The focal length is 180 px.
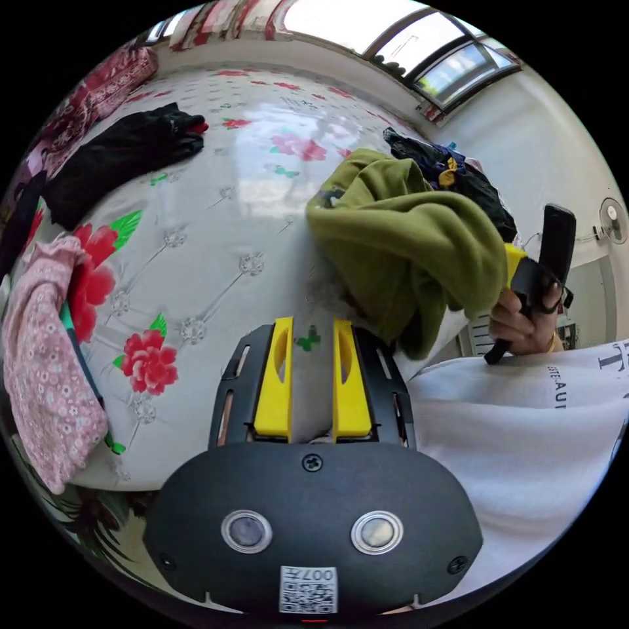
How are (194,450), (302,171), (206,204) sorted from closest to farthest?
(194,450) → (206,204) → (302,171)

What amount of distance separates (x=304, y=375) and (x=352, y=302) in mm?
170

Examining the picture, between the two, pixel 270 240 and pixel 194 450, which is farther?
pixel 270 240

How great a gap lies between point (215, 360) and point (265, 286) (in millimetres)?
145

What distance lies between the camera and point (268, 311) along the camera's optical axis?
296 millimetres

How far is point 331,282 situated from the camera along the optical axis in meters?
0.36

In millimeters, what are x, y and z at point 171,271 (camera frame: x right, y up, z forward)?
(-236, 79, 241)

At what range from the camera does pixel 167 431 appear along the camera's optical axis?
0.19 m

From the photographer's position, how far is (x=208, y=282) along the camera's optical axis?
0.867 feet

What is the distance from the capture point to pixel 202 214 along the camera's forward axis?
275mm

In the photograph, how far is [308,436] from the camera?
0.921 feet

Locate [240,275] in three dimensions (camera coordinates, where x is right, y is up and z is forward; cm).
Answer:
(-12.6, 7.4, 28.8)

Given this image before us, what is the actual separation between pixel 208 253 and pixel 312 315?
0.694 ft

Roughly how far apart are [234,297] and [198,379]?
0.14 meters

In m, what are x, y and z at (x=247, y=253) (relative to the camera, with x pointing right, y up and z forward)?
(-0.121, 0.117, 0.299)

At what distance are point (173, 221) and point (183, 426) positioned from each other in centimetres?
34.8

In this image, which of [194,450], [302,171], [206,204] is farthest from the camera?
[302,171]

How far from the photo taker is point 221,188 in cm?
29.7

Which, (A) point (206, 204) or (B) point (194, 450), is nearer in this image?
(B) point (194, 450)

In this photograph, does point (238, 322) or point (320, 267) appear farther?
point (320, 267)

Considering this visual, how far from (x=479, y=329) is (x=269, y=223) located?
2912 millimetres

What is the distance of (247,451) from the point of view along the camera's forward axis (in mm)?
48

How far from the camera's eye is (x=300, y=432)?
276mm
